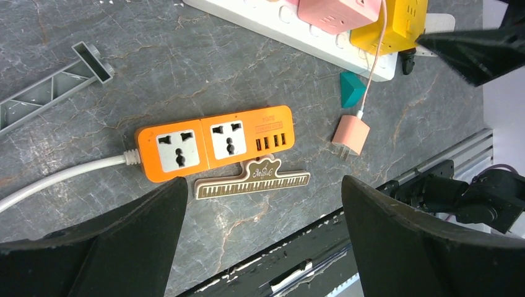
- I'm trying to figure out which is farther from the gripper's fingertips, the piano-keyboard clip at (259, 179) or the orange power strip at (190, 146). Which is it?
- The piano-keyboard clip
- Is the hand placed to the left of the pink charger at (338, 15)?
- Yes
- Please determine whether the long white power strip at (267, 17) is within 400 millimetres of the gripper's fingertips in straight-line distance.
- Yes
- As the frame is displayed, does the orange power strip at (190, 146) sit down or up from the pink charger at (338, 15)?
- Down
